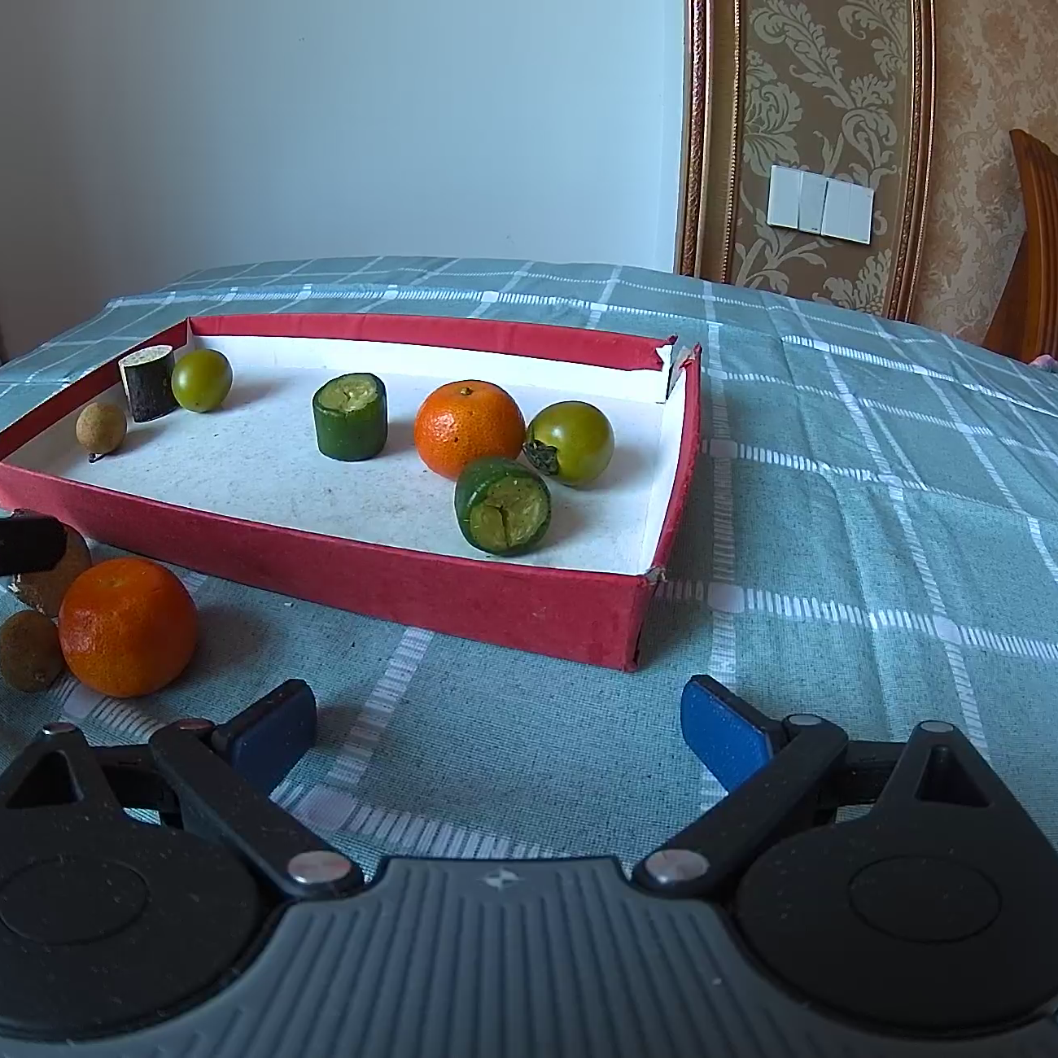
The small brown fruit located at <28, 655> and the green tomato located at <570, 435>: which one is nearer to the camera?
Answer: the small brown fruit
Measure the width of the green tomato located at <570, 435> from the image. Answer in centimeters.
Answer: 3.3cm
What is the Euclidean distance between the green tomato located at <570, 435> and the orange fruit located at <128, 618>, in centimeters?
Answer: 16.0cm
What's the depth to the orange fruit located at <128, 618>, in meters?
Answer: 0.142m
